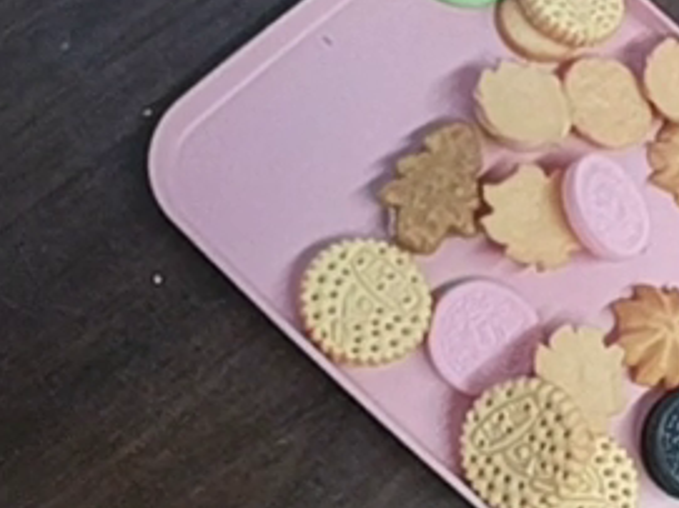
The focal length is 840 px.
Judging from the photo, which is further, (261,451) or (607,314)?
(607,314)

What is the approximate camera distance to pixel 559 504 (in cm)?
28.3

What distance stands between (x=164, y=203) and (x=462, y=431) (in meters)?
0.14

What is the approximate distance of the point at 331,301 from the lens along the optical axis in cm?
30.1

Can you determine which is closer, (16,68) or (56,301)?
(56,301)

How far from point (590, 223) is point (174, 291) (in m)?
0.16

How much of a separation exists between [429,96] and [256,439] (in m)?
0.15

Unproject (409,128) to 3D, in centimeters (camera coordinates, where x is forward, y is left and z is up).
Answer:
(33.5, -2.8, 5.0)

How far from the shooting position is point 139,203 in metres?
0.32

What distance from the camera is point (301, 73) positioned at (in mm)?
338

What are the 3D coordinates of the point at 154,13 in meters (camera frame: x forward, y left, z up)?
(0.343, 0.080, 0.100)

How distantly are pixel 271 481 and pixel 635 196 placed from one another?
17.9 centimetres

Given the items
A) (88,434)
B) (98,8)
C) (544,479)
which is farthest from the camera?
(98,8)

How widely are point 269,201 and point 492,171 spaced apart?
0.09 m

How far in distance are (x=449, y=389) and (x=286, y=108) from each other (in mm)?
126

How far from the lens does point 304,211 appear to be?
0.32m

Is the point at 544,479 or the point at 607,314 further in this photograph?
the point at 607,314

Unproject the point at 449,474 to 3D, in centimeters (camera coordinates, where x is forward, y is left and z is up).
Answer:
(28.4, -3.7, -7.6)

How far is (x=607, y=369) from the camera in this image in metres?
0.30

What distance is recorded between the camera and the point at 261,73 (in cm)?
33.6

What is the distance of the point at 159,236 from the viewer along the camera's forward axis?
31.6cm

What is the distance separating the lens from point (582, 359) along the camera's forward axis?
298mm

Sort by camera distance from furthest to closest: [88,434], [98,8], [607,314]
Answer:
[98,8], [607,314], [88,434]
